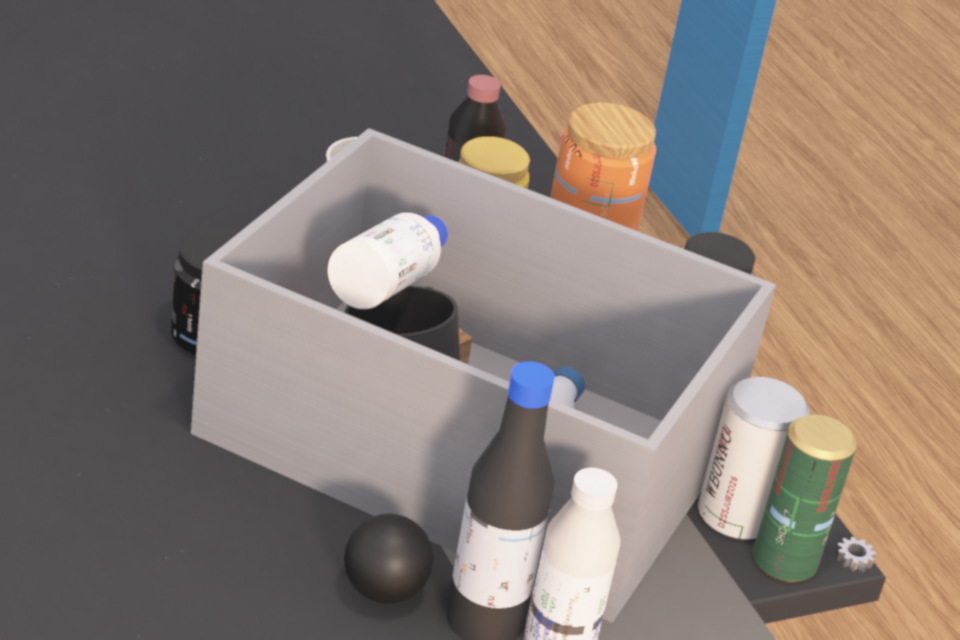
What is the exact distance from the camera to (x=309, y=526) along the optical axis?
1551 millimetres

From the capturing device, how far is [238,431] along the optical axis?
5.233 ft

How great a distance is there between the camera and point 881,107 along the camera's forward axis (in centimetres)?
373.1

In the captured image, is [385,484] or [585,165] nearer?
[385,484]

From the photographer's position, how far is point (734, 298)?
1624 mm

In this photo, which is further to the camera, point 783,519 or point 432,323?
point 432,323

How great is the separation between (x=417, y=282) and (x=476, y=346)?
0.077 metres

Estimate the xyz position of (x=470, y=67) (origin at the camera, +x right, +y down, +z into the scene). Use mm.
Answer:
(-11, -279, 2199)

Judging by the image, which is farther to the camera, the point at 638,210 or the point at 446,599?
the point at 638,210

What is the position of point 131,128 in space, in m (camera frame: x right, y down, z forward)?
(-0.350, -0.192, 1.995)

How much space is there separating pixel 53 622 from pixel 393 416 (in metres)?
0.292

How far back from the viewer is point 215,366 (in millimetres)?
1572

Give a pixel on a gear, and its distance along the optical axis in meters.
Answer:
(852,559), 1.596 meters

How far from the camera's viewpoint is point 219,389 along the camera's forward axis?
5.190 feet

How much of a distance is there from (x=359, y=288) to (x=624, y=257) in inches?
9.04

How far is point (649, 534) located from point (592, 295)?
10.08 inches

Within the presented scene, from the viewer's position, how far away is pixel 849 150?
3.578 m

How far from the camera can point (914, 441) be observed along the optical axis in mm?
2893
